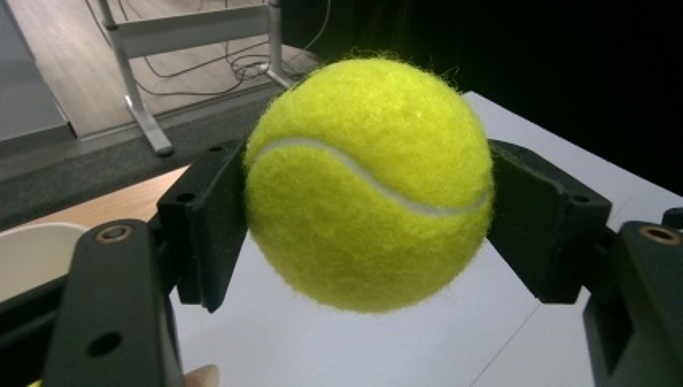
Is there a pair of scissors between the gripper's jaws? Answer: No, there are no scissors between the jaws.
Can you tell how far the yellow tennis ball at (369, 183) is from the camera, in inches? Return JSON. Answer: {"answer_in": 3.1}
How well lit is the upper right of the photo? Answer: The upper right of the photo is very dark, almost black.
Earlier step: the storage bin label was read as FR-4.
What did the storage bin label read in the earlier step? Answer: It read FR-4.
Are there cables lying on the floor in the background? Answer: Yes, dark cables are lying on the floor in the background.
Compared with point (239, 295), is point (400, 104) closer to the camera? Return JSON. Answer: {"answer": true}
Need depth of point (493, 310) from the camera. (Unit: inches) Return JSON. Answer: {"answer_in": 12.8}
